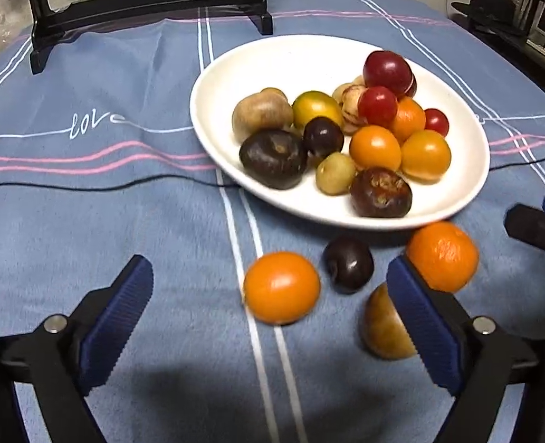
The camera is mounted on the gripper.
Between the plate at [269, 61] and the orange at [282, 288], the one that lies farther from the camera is the plate.
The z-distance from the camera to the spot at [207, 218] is eight inches.
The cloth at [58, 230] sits seven inches from the camera.
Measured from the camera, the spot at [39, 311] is six inches away.
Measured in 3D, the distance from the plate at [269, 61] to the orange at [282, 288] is ten inches.
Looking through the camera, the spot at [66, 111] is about ten inches away.
